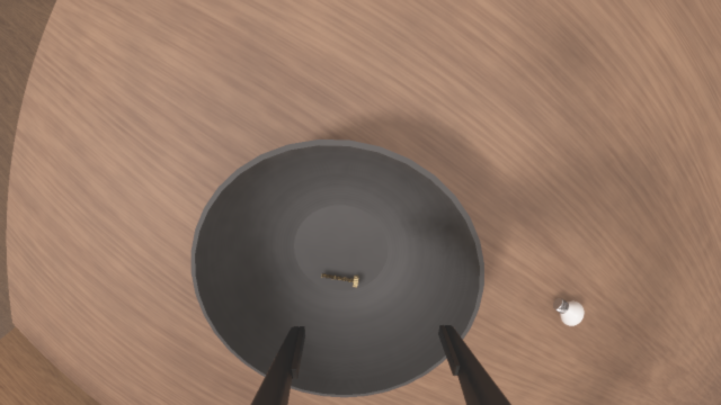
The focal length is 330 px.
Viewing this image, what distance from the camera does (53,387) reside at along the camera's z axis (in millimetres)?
319

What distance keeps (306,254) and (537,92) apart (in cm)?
21.8

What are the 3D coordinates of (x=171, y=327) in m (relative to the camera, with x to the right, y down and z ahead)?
(-0.193, 0.128, 0.284)

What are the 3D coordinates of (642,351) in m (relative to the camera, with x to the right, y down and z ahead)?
(0.374, 0.198, 0.294)

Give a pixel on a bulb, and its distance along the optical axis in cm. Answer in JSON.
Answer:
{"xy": [569, 311], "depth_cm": 25.0}

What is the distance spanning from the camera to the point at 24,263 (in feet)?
0.902

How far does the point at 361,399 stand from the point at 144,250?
0.855ft

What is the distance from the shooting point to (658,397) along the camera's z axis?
0.332 meters

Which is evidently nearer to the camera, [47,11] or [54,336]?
[54,336]

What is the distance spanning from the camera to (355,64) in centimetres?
21.6

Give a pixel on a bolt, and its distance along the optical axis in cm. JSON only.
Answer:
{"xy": [343, 278], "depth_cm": 25.1}

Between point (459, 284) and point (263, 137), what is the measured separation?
0.172 metres

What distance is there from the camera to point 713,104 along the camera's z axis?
0.675 ft

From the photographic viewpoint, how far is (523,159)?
23.2 centimetres

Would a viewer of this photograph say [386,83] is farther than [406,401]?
No

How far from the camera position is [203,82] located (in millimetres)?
220

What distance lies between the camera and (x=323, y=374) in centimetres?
22.6

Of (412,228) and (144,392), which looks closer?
(412,228)

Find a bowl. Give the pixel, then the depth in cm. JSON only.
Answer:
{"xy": [337, 234], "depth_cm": 24.7}

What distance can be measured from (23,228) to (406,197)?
0.458 m
